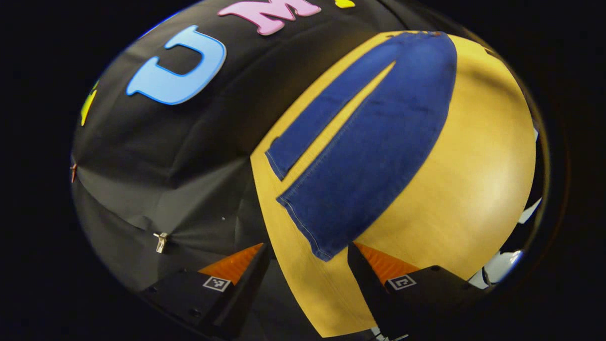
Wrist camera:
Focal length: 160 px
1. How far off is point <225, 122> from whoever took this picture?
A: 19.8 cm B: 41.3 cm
B: 41.3 cm
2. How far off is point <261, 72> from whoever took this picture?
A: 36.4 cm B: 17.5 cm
A: 36.4 cm
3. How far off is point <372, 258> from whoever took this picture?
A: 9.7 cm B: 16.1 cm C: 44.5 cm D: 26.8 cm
A: 9.7 cm
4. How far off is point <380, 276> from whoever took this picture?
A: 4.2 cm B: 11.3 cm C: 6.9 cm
C: 6.9 cm
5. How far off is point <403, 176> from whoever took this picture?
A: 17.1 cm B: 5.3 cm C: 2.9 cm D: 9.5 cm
A: 17.1 cm
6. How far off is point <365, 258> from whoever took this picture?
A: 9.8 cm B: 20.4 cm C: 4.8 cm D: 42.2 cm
A: 9.8 cm
